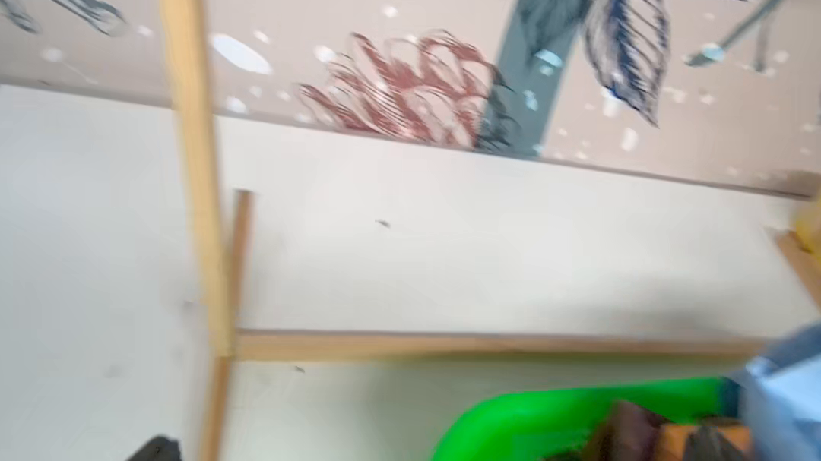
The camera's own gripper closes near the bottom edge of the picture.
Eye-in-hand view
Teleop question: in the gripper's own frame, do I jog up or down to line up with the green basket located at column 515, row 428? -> down
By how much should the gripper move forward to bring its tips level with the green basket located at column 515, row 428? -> 5.4in
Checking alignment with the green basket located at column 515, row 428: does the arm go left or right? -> right
